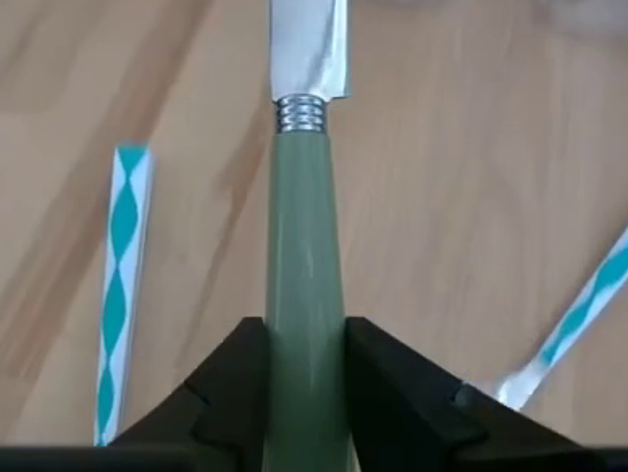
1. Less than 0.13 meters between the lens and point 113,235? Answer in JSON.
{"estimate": false}
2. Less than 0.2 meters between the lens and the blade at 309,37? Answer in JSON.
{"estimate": true}
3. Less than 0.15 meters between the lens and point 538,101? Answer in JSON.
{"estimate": false}
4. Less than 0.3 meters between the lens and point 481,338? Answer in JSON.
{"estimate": true}
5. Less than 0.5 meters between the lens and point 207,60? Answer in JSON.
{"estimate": true}
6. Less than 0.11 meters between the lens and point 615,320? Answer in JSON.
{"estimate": false}
